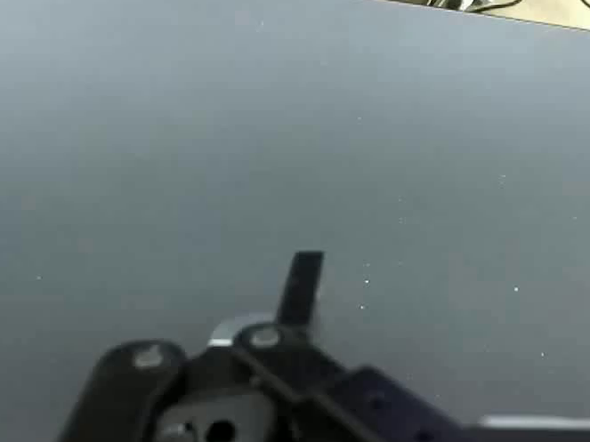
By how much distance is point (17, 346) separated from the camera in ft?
1.668

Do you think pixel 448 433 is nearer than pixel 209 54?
Yes

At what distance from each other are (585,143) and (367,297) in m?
0.211

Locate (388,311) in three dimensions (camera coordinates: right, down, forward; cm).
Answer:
(7.4, 7.1, 50.7)

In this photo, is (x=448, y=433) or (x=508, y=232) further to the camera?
(x=508, y=232)

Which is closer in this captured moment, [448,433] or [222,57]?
[448,433]

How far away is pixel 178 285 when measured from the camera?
1.652 ft

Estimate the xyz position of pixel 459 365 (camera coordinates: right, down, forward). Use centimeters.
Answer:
(13.2, 11.7, 51.4)

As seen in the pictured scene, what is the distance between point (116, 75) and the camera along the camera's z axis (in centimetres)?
48.4

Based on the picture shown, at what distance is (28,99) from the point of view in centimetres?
48.6

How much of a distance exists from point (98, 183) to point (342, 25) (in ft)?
0.694

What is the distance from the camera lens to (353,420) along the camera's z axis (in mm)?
87

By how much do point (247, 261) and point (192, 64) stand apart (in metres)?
0.150

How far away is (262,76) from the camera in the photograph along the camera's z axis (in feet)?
1.590

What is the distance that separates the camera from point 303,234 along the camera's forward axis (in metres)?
0.499

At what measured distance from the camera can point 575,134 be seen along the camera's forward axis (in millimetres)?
491

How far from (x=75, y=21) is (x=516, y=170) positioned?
0.341 metres

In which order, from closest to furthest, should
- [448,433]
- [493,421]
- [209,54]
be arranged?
[448,433] → [209,54] → [493,421]

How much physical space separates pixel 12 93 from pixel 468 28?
1.087 ft

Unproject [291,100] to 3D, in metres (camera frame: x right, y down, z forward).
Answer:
(-0.002, -0.089, 0.487)

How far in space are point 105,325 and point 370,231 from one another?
208mm

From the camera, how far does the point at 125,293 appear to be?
50.4cm

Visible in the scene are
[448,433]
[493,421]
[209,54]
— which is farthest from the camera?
[493,421]
